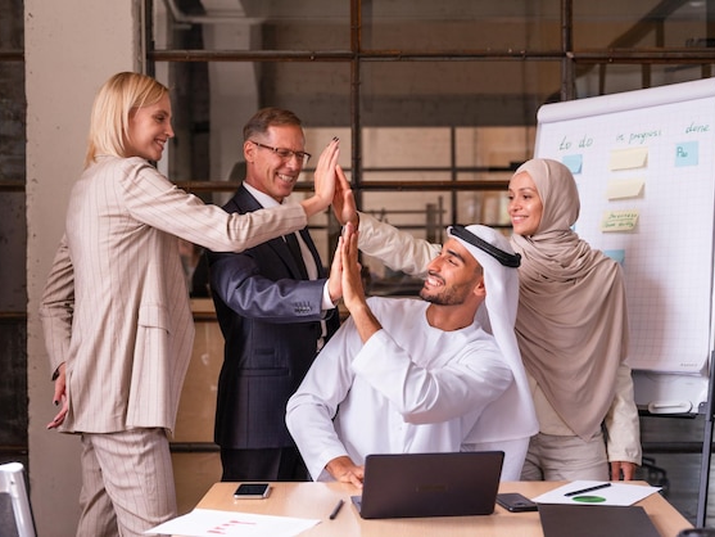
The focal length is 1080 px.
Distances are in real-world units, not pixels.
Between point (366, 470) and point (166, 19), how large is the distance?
2.47m

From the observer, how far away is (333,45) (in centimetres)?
412

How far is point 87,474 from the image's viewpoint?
10.1 feet

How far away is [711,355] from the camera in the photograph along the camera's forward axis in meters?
3.20

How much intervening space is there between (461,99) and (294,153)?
115 centimetres

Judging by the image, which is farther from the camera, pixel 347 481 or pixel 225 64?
pixel 225 64

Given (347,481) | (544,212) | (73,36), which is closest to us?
(347,481)

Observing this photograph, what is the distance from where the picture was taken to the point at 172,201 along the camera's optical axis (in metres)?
2.89

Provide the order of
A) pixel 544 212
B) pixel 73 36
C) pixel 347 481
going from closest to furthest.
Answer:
pixel 347 481, pixel 544 212, pixel 73 36

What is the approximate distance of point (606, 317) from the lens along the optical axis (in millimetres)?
3172

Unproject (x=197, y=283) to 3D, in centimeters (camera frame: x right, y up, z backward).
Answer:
(-60, -6, -407)

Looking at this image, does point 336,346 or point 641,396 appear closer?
point 336,346

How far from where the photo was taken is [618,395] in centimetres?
320

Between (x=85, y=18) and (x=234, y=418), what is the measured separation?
1.66 m

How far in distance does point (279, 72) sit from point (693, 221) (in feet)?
5.42

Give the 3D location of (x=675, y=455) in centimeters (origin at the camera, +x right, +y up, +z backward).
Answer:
(125, -73, -424)

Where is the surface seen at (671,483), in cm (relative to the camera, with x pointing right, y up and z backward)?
(140, -96, -481)

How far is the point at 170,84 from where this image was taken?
4088mm

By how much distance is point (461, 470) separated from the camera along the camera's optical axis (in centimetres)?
214

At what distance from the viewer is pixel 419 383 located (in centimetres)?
259

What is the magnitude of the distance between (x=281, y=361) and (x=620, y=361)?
1010 mm

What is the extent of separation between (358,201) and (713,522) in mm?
1930

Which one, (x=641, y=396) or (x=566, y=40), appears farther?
(x=566, y=40)
